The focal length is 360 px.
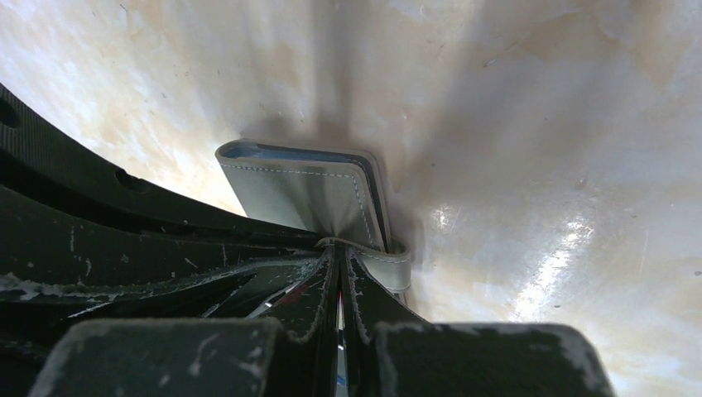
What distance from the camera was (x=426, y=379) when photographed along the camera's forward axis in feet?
0.10

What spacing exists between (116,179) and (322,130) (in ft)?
0.22

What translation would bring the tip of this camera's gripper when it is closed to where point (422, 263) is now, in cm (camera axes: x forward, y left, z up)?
(0.5, -3.5, -0.6)

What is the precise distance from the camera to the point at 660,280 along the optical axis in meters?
0.10

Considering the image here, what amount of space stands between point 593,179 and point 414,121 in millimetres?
52

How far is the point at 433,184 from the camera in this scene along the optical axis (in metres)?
0.12

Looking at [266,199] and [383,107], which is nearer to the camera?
[383,107]

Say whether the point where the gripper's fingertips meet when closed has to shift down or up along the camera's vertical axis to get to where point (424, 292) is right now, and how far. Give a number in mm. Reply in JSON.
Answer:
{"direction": "down", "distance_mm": 22}

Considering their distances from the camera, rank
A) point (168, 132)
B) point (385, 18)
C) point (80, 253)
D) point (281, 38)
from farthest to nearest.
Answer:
point (168, 132), point (281, 38), point (385, 18), point (80, 253)

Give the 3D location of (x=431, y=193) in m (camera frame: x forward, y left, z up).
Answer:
(0.126, -0.028, 0.002)

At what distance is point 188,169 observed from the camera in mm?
212

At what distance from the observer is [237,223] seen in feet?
0.41

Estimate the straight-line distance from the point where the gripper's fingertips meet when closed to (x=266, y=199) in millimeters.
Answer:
40

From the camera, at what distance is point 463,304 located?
0.16 metres

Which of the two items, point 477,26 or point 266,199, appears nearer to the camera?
point 477,26

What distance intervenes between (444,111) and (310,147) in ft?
0.19

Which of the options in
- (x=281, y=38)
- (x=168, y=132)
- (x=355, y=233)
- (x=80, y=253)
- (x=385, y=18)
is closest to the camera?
(x=80, y=253)

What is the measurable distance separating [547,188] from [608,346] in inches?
2.88

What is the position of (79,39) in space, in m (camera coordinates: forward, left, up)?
(0.181, 0.139, 0.083)

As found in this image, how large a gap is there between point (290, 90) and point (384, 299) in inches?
3.25

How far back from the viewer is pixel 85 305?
3.11 inches

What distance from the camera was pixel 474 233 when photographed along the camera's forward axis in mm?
128

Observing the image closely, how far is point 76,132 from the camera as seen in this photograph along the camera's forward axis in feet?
0.89

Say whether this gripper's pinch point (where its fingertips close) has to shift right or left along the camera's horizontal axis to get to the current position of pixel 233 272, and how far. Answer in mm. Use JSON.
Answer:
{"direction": "left", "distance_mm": 33}

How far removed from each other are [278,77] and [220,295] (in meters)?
0.08

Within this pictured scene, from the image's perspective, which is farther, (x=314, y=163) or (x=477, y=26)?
(x=314, y=163)

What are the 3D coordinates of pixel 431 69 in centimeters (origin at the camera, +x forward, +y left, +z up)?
(9.8, -2.2, 3.6)
